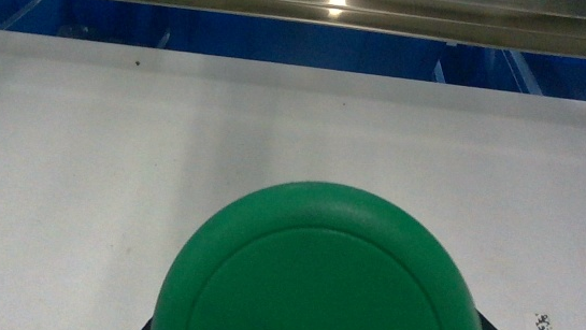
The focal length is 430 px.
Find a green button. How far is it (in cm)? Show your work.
Location: (317, 297)
Edges: (161, 288), (468, 288)
Span in the image = 468 - 161 = 307 px
Actual span ≈ 4.8 cm
Distance from the camera = focal length · actual span / span in the image = 430 · 4.8 / 307 = 6.7 cm
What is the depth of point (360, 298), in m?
0.063
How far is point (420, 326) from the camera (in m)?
0.062
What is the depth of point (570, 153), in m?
0.396
